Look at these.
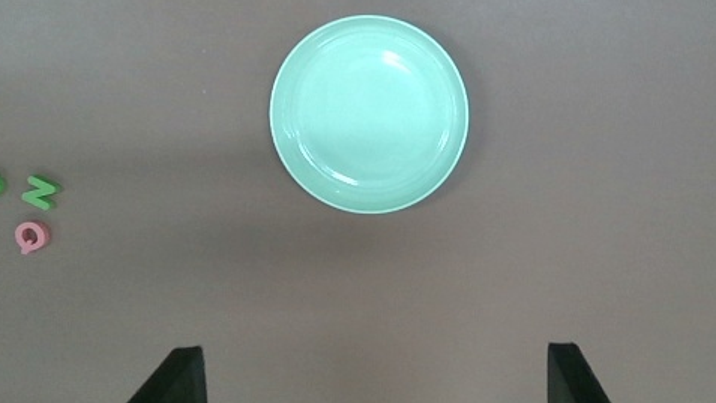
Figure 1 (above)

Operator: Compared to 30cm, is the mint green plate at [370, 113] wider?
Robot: nope
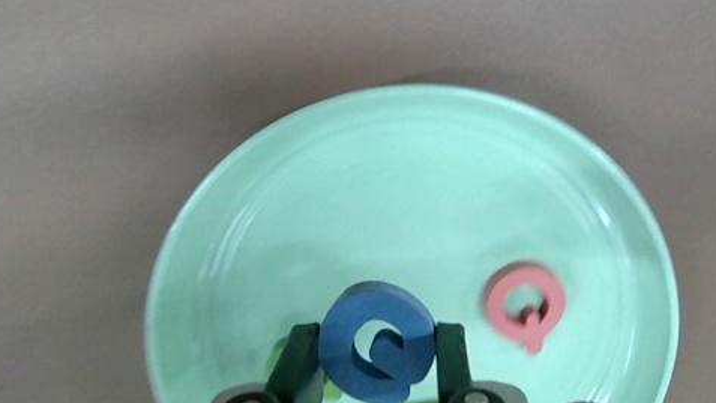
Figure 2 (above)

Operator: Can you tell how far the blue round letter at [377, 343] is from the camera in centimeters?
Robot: 15.1cm
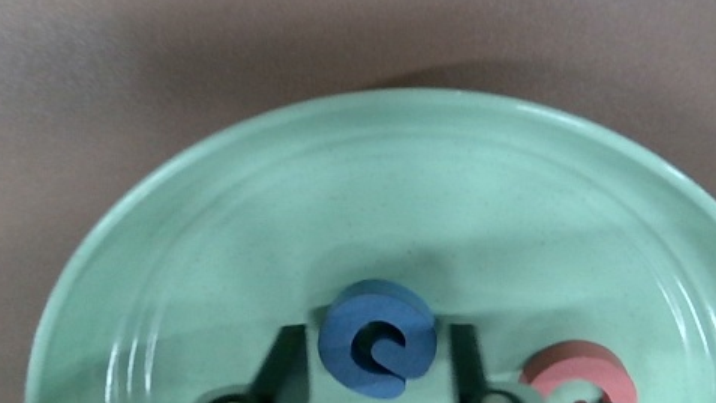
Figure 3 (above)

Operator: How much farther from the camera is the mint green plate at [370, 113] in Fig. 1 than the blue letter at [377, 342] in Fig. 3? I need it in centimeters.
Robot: 45.0cm
